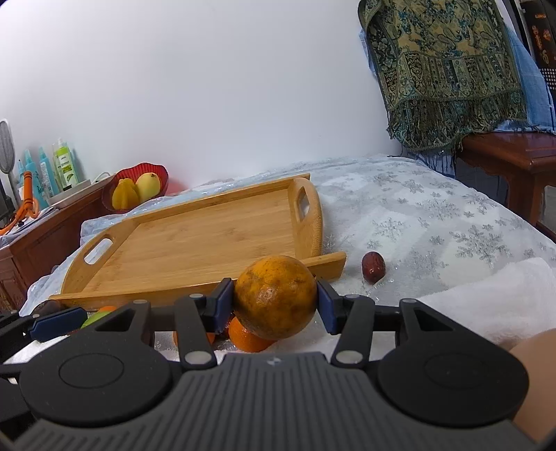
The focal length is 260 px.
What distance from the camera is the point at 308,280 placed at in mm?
126

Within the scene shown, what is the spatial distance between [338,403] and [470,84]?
0.856 m

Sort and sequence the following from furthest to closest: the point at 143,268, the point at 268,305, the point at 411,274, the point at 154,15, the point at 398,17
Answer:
1. the point at 154,15
2. the point at 398,17
3. the point at 143,268
4. the point at 411,274
5. the point at 268,305

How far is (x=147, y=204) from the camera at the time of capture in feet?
1.855

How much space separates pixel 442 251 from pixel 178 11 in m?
0.941

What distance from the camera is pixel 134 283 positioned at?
10.80 inches

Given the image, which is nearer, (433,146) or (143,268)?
(143,268)

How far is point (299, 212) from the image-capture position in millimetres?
327

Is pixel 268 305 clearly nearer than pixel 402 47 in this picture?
Yes

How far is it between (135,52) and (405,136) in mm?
882

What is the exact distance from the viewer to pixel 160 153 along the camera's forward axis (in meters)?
0.790

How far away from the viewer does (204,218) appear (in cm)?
40.6

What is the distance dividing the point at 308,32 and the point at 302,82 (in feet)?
0.558

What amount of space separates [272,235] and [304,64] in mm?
614

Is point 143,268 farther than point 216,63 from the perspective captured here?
No

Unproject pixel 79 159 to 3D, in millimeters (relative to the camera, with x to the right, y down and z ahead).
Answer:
(-786, -253, 794)

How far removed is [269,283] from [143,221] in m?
0.432

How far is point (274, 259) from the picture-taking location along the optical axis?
0.439 feet

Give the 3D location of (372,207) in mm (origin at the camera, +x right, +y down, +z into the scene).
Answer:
(126, -19, 323)

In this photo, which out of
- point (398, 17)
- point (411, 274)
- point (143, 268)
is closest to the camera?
point (411, 274)

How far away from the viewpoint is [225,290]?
0.119 metres

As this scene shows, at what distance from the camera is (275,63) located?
67.1cm

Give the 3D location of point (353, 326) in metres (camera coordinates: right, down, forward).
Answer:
(0.024, 0.032, 0.074)
